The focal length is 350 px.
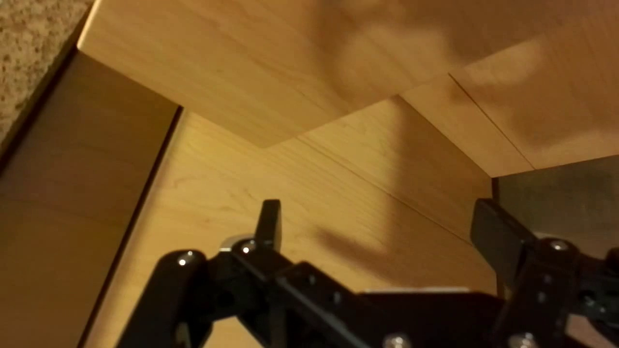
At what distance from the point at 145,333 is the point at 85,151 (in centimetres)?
21.2

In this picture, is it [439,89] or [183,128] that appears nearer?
[183,128]

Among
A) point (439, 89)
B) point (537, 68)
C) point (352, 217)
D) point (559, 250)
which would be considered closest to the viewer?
point (559, 250)

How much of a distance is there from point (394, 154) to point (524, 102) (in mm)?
212

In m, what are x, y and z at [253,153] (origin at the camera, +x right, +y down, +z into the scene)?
(-0.056, -0.021, 0.338)

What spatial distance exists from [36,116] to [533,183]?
85.1 centimetres

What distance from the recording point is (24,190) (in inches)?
8.68

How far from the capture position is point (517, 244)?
12.7 cm

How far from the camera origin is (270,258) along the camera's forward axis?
0.106 meters

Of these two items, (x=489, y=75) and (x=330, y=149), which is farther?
(x=489, y=75)

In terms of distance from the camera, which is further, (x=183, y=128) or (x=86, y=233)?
(x=183, y=128)

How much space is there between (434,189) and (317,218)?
0.260m

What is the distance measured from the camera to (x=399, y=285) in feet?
1.448

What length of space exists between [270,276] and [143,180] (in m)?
0.211

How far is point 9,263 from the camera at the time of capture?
20.9 cm

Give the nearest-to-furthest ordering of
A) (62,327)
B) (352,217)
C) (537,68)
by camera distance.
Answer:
(62,327)
(352,217)
(537,68)

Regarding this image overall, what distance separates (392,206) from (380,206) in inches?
1.05

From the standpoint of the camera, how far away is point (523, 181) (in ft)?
2.571

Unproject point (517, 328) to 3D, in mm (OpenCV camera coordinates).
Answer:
(42, 32, 73)

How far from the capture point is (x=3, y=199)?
0.699ft

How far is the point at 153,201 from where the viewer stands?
26.8cm

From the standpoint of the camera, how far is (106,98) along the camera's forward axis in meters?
0.264

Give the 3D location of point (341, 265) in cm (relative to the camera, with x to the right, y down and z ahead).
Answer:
(3.2, 9.7, 38.3)
